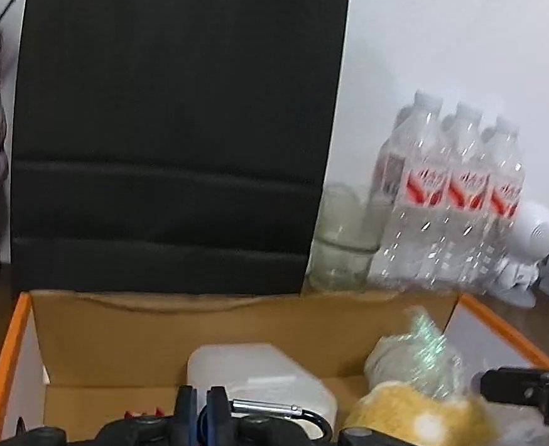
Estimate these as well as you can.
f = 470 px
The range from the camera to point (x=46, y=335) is 257 mm.
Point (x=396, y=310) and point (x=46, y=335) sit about 246 mm from each other.
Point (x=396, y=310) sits 341 mm from the camera.
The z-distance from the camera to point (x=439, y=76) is 516 mm.
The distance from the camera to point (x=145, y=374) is 289 mm.
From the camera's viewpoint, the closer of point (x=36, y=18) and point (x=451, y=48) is point (x=36, y=18).
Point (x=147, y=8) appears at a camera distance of 325 mm.
